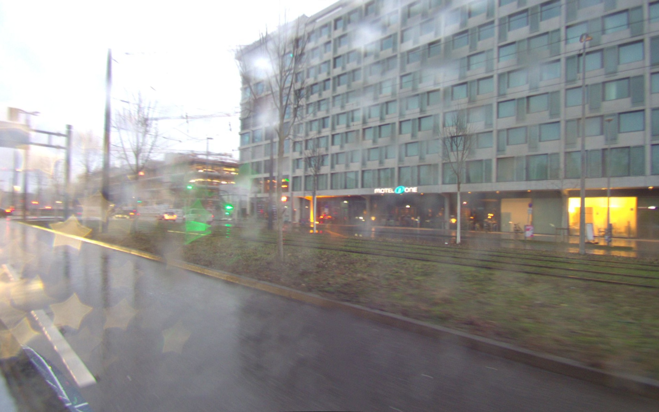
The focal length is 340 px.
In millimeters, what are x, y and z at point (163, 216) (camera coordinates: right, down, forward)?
(-22612, 1544, 48277)

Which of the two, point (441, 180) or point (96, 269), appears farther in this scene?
point (441, 180)

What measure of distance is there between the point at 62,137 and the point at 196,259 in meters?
23.7

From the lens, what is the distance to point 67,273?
7.90 meters

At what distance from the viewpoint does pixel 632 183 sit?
2753 cm

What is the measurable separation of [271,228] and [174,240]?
1135 cm

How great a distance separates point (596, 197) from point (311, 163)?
26586 millimetres

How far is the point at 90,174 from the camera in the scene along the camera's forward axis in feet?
74.3

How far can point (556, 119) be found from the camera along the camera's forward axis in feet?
103

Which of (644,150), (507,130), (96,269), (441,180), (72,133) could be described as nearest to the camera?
(96,269)

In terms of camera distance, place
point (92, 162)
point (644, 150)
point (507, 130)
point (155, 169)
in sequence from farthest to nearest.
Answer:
1. point (507, 130)
2. point (644, 150)
3. point (92, 162)
4. point (155, 169)

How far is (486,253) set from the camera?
39.2 ft

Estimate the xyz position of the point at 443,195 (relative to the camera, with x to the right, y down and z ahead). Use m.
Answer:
(13.76, -1.00, 39.41)

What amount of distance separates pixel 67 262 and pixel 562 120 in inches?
1451

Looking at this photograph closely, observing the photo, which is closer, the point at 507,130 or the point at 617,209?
the point at 617,209

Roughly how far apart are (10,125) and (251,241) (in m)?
21.4

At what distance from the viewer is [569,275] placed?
24.3ft

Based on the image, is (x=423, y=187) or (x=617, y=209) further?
(x=423, y=187)

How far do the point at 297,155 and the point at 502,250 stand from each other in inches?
1785

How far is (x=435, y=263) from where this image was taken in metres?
8.82

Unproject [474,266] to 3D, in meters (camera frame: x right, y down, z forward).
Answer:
(3.74, 1.50, 8.55)

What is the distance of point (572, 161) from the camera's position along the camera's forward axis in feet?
99.9

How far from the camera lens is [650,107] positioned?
2699cm
